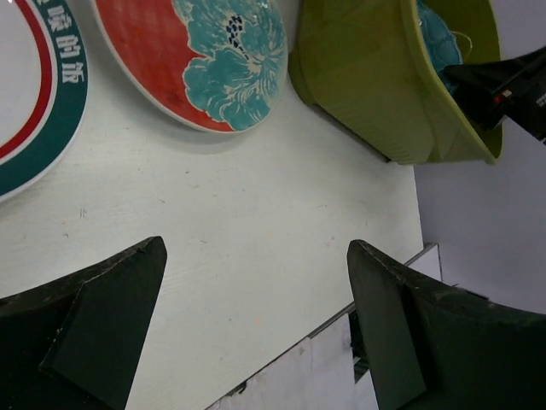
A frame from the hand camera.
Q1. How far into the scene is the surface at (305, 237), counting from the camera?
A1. Roughly 0.435 meters.

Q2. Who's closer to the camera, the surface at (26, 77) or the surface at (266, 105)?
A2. The surface at (26, 77).

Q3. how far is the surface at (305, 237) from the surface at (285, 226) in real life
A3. Roughly 0.041 meters.

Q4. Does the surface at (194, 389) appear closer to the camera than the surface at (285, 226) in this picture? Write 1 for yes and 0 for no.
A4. 1

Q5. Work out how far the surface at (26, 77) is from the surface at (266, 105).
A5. Roughly 0.213 meters.

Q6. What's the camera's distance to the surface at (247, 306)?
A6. Roughly 0.359 meters.

